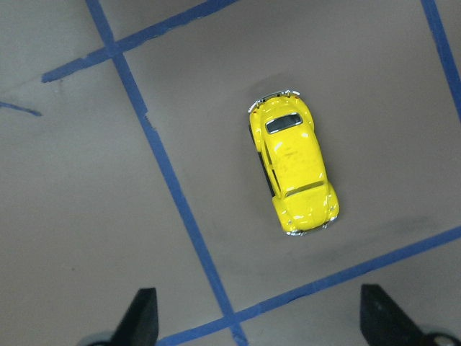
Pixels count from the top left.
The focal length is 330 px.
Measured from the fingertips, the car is 10.7 centimeters away.
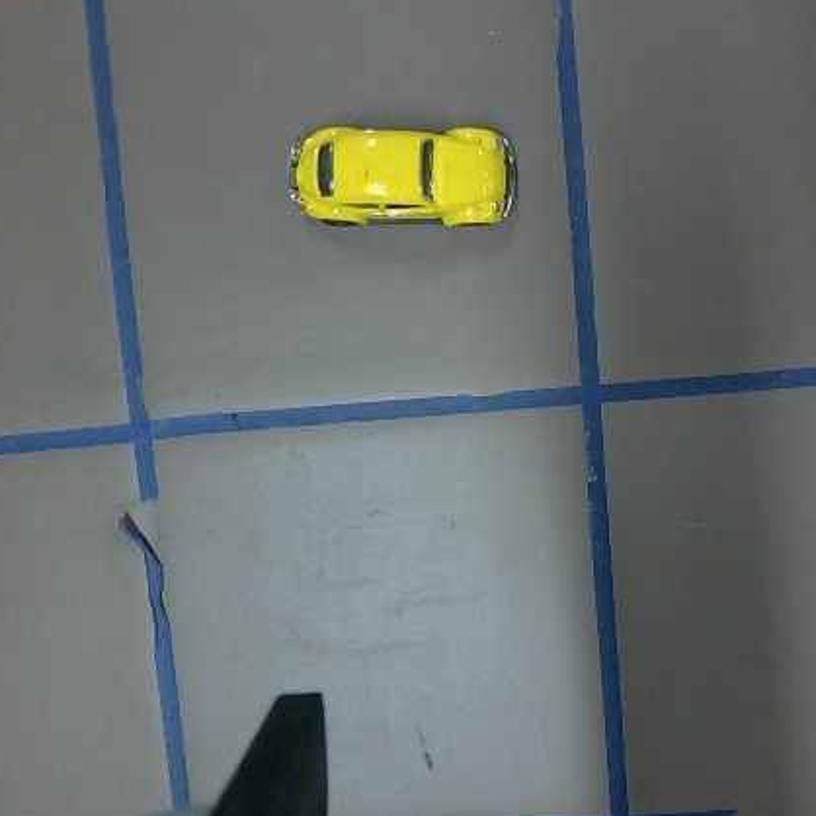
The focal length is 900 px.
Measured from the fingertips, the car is 33.6 centimeters away.
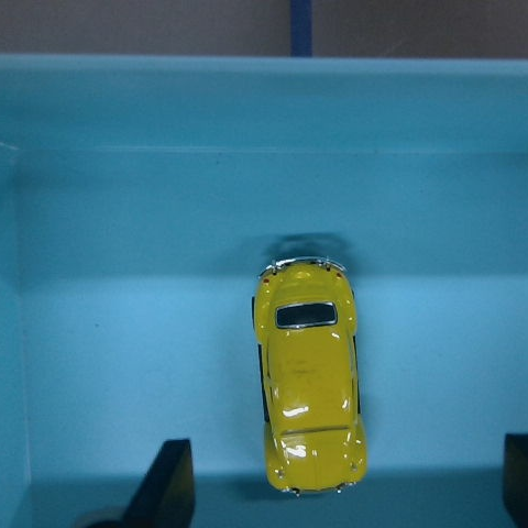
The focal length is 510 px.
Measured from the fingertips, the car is 5.2 centimeters away.
